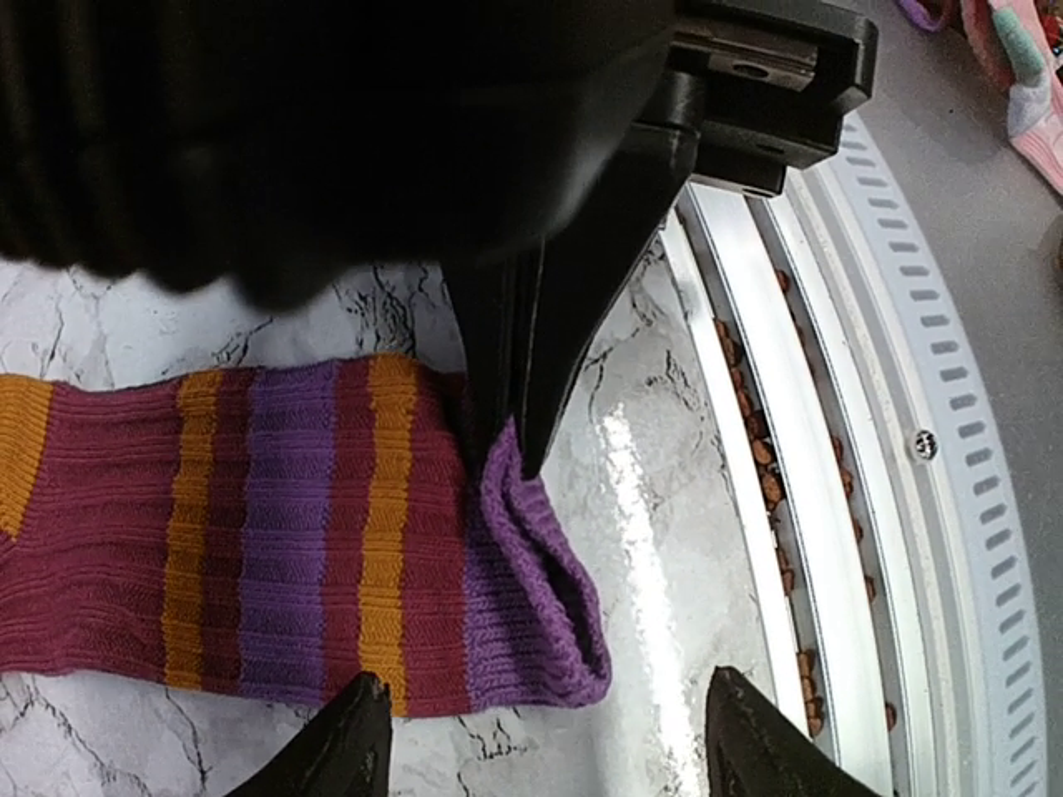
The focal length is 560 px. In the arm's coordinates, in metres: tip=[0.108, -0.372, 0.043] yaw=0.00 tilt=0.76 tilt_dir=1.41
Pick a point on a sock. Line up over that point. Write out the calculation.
Sock: pixel (268, 535)
Going straight down, the gripper lands at: (531, 680)
Offset right in the image ≈ -0.063 m
Offset up in the image ≈ 0.032 m
Image right, in the arm's axes = (cos(yaw), sin(yaw)) = (cos(0.00), sin(0.00)) = (1.000, 0.000)
Image up, in the arm's axes = (-sin(yaw), cos(yaw)) = (0.000, 1.000)
Move = offset right · image right + offset up · image up = -0.063 · (1.000, 0.000) + 0.032 · (0.000, 1.000) = (-0.063, 0.032) m
Target = tip + move = (0.108, -0.372) + (-0.063, 0.032) = (0.045, -0.340) m
Distance to move = √((-0.063)² + 0.032²) = 0.071 m
Already lined up (within 0.02 m)? 0.071 ≥ 0.02, so no
